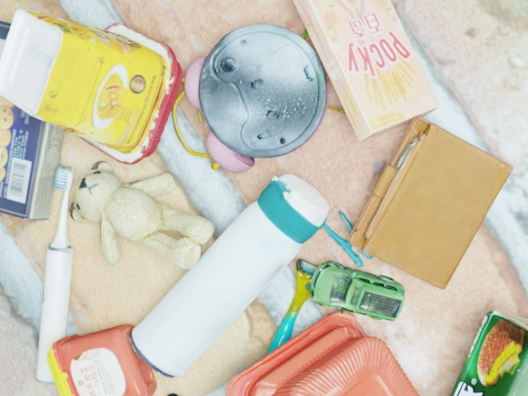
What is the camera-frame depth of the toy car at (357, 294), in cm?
79.0
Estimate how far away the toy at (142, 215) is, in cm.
79.4
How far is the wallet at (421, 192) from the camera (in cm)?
76.3
